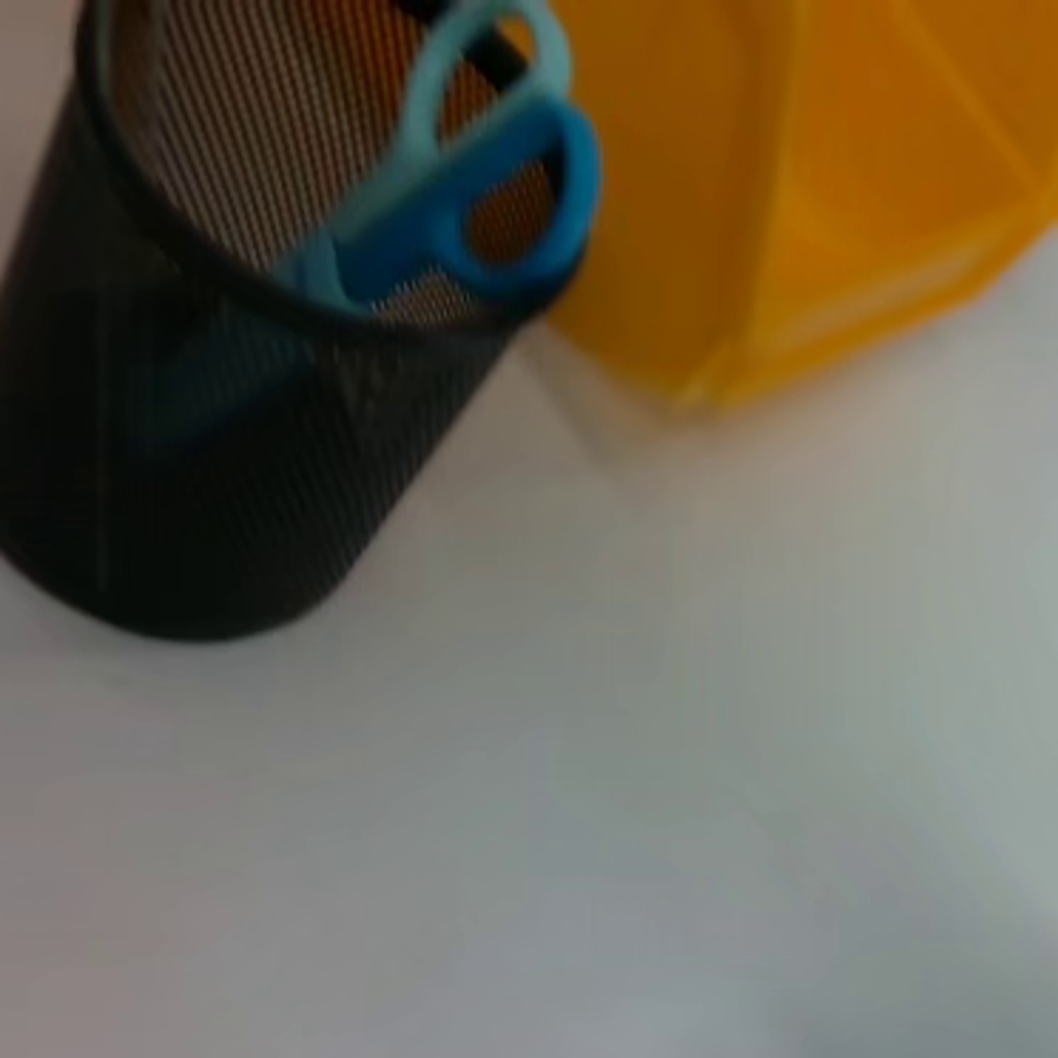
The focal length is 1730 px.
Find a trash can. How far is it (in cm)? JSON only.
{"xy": [814, 172], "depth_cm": 48.1}
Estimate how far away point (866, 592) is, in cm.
43.8
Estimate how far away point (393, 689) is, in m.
0.353
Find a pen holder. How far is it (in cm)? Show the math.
Pixel: (174, 428)
Endpoints: (22, 237), (484, 378)
Apparent size = sqrt((484 - 22)**2 + (378 - 237)**2) = 483 px
True size ~ 7.5 cm
Depth = focal length * true size / apparent size = 1730 * 7.5 / 483 = 26.9 cm
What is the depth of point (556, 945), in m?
0.345
